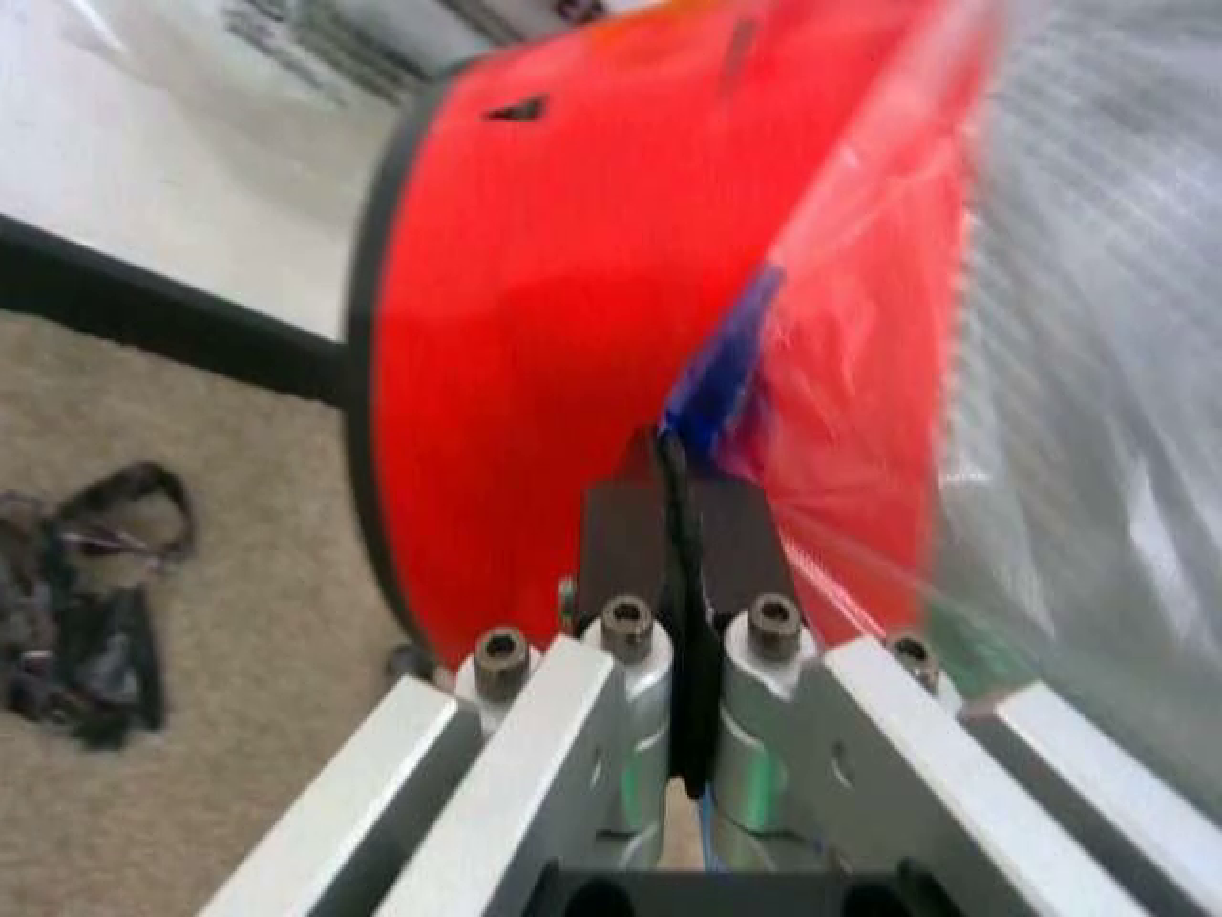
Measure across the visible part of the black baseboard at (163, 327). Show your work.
Physical span ≈ 4.3 cm
Opposite edges: (155, 352), (178, 283)
Span in the image = √((178 - 155)² + (352 - 283)²) = 73 px
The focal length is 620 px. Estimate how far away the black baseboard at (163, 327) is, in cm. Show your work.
Depth = focal length · physical span / span in the image = 620 · 4.3 / 73 = 36.5 cm
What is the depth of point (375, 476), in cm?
17.5
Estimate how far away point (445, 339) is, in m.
0.160
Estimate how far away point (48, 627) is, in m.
0.302
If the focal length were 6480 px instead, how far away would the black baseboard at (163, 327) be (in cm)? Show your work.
Depth = focal length · physical span / span in the image = 6480 · 4.3 / 73 = 381.7 cm
